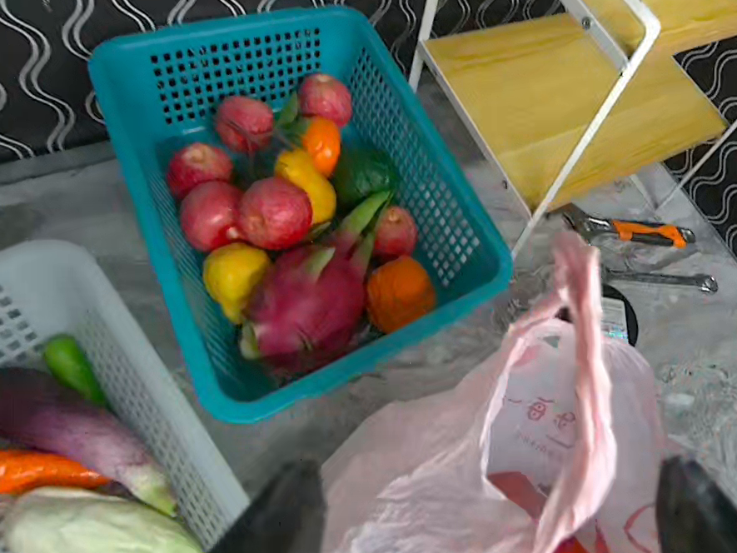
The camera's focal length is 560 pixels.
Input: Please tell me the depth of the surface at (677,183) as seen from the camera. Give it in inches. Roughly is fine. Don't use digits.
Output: thirty inches
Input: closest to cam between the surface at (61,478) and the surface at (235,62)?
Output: the surface at (61,478)
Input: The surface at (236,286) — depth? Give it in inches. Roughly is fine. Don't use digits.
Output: twenty inches
